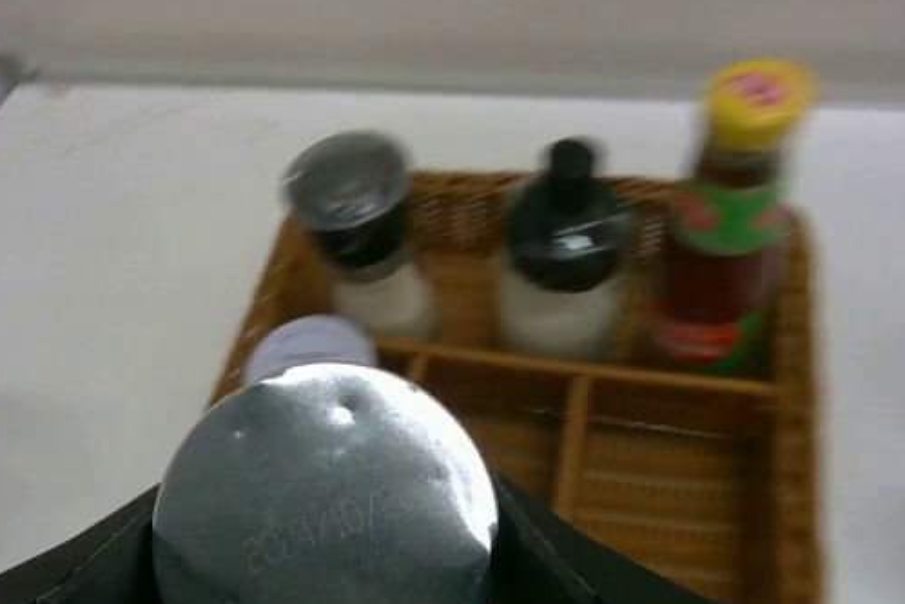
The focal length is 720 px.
In this picture, how far from the camera is the sauce bottle near (728, 224) (mm)? 269mm
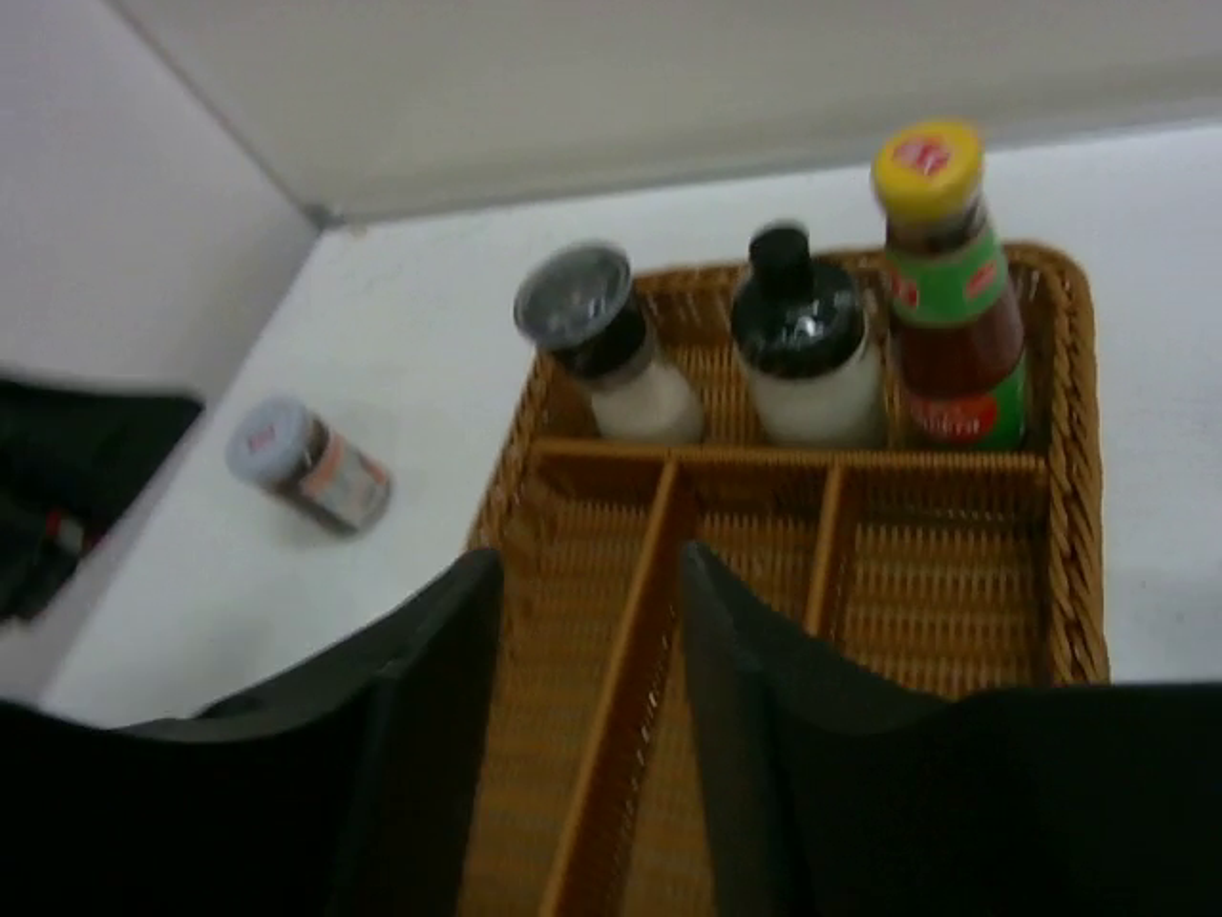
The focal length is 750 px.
In this picture, how far from the camera is the sauce bottle near (957, 329) (mm)? 276mm
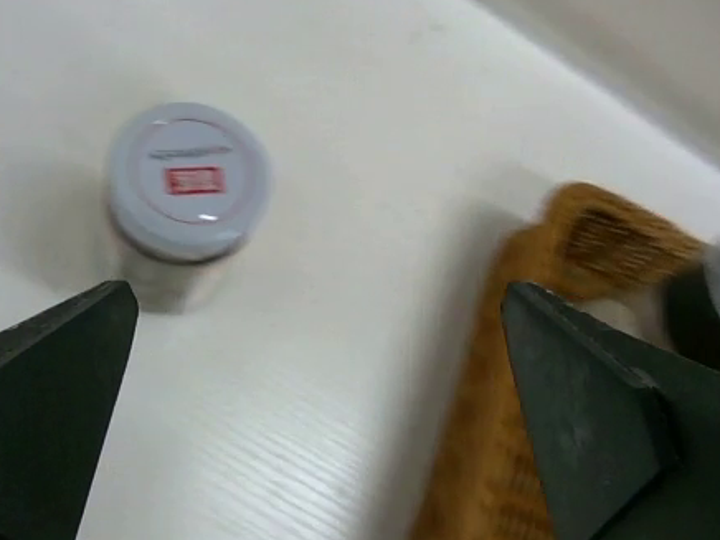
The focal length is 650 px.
In this picture, how far from the camera is the grey-lidded jar near (189, 174) (mm)? 241mm
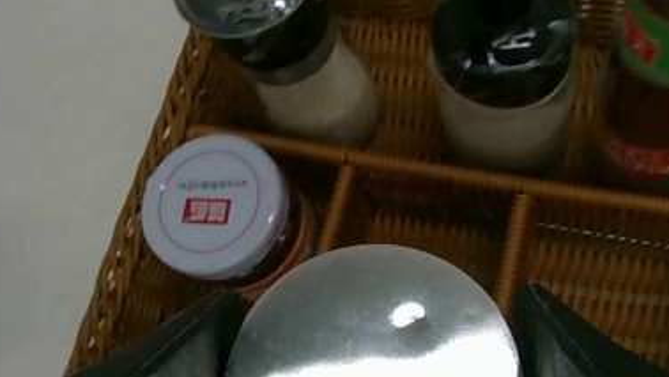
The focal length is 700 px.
In this picture, how far from the camera is the pale lid near (215, 200) (mm)? 286mm
